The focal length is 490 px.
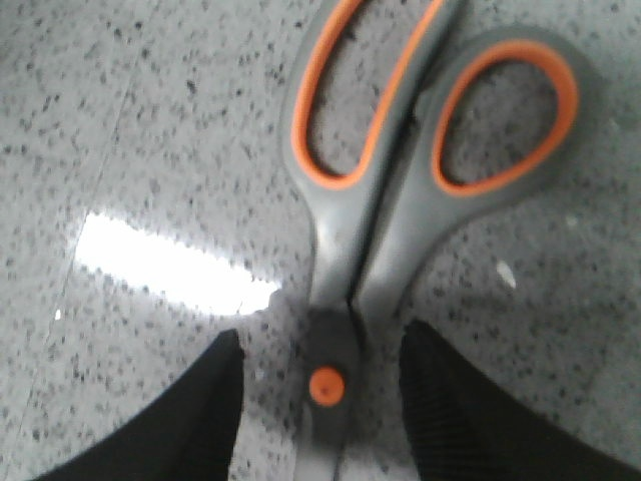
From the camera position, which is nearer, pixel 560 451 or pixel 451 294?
pixel 560 451

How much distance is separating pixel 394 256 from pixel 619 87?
0.078m

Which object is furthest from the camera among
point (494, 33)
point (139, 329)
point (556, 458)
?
point (139, 329)

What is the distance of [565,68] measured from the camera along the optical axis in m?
0.127

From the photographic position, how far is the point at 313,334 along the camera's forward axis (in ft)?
0.462

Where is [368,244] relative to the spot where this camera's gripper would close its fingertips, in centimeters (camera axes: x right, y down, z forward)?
(1.2, -2.8, 1.9)

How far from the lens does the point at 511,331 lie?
0.464 ft

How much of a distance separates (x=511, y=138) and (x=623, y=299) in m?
0.054

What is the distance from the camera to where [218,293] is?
150 mm

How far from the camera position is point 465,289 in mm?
143

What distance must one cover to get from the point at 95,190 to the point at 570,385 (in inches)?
5.97

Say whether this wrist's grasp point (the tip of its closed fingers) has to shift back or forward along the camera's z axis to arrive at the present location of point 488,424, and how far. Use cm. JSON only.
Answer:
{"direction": "back", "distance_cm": 4.4}

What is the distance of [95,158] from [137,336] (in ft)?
0.185

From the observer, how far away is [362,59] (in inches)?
5.64

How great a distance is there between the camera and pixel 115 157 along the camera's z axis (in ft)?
0.499

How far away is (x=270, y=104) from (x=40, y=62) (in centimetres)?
7.4

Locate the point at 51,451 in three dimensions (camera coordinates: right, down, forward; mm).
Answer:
(-86, 70, 157)

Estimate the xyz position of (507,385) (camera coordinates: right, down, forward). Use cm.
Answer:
(5.2, 4.5, 14.2)

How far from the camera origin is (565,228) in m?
0.139

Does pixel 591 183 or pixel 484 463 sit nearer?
pixel 484 463

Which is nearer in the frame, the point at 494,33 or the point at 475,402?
the point at 475,402

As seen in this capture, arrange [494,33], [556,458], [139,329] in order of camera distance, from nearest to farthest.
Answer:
[556,458] → [494,33] → [139,329]

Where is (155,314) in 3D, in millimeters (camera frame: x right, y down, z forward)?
(-52, 26, 152)

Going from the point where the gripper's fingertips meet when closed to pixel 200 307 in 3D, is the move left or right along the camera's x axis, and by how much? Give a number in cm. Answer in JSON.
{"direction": "left", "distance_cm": 3.9}

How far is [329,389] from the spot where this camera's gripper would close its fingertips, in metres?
0.025

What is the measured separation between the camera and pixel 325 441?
0.142 metres

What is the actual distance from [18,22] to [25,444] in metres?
0.133
